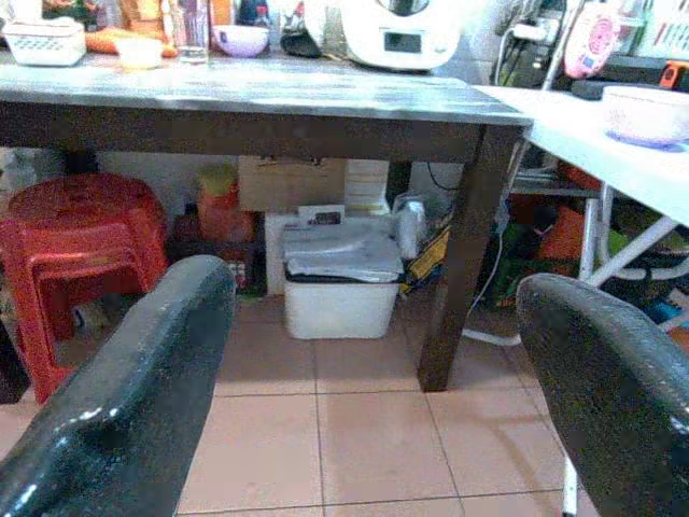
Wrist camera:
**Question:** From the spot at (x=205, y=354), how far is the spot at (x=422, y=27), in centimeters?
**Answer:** 109.7

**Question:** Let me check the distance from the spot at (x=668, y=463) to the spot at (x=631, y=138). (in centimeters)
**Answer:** 67.5

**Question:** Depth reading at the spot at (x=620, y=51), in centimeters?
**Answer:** 103.3

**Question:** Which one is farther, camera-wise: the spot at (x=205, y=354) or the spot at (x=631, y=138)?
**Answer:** spot at (x=631, y=138)

